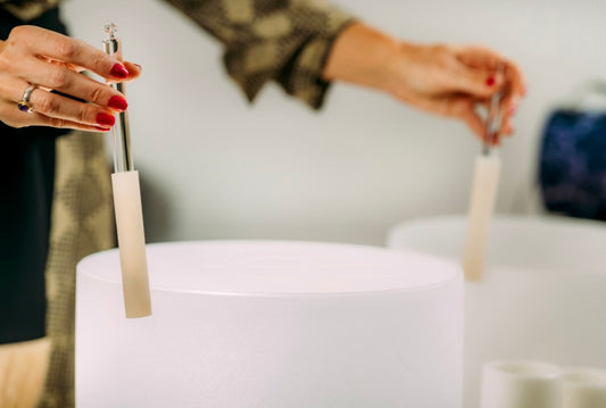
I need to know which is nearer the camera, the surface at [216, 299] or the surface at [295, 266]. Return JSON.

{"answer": "surface at [216, 299]"}

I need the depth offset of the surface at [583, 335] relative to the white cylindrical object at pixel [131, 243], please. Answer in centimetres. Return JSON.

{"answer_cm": 30}

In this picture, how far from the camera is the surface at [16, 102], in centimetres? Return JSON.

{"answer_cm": 107}

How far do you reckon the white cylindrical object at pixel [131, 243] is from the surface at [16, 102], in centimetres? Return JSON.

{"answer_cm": 18}

